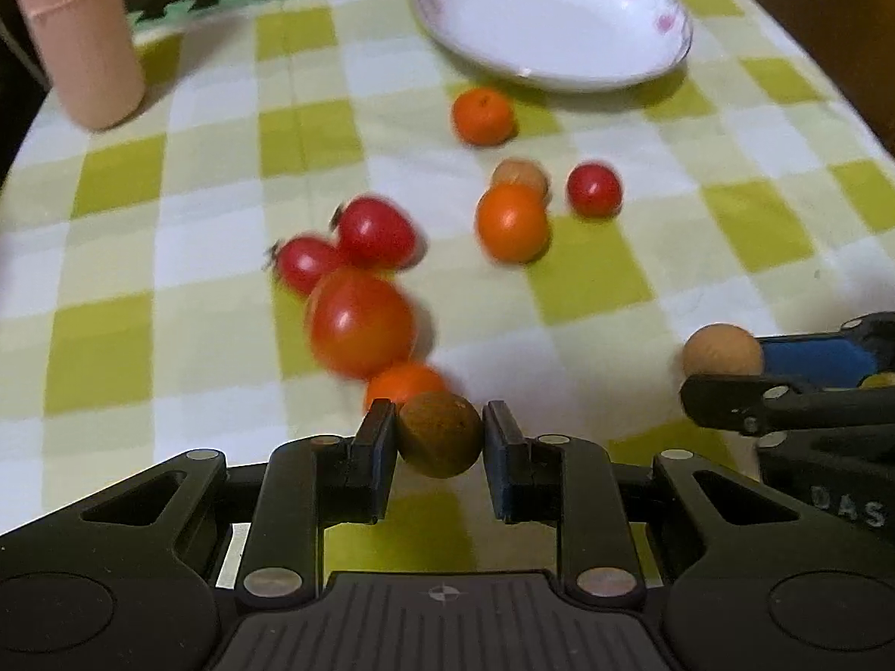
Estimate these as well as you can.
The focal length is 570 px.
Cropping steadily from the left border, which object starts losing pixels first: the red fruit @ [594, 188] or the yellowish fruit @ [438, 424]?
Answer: the yellowish fruit
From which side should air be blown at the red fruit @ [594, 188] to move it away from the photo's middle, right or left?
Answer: left
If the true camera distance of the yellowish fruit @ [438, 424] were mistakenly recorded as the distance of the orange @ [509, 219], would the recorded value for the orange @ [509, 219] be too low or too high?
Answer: too low
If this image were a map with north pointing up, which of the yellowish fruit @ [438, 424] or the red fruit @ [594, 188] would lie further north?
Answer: the red fruit
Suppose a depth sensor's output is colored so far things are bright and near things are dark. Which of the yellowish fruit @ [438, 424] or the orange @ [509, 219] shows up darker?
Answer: the yellowish fruit
